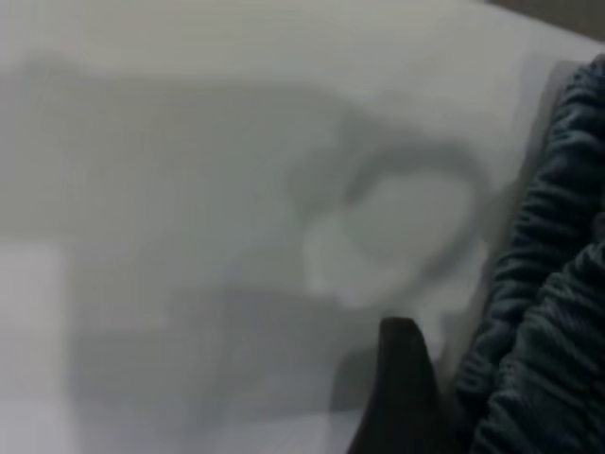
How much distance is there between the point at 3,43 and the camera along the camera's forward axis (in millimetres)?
103

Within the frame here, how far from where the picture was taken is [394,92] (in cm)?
13.2

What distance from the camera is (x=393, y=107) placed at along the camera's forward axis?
13.2 cm

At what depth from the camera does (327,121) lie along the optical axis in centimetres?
12.6
